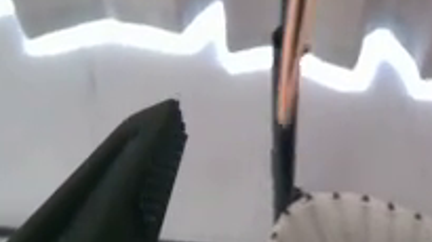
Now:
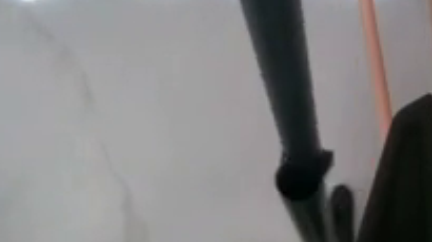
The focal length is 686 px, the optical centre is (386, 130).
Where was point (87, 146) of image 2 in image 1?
[77, 141]
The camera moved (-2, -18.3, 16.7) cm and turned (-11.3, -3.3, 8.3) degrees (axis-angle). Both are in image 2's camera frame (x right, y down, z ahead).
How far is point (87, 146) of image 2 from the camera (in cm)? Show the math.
In image 1: (77, 141)
Lens distortion: small
Corrected for the turn = (77, 141) rotated by (11.3, 3.3, -8.3) degrees = (116, 48)
Disparity in y = 48 − 146 = -98 px
Pixels from centre = 48 − 130 = -82 px
Depth = (focal length × move down − pixels from centre × move ahead) / disparity = (686 × (-18.3) − (-82) × 16.7) / (-98) = (-12553.8 − (-1369.4)) / (-98) = -11184.4 / (-98) = 114.1 cm
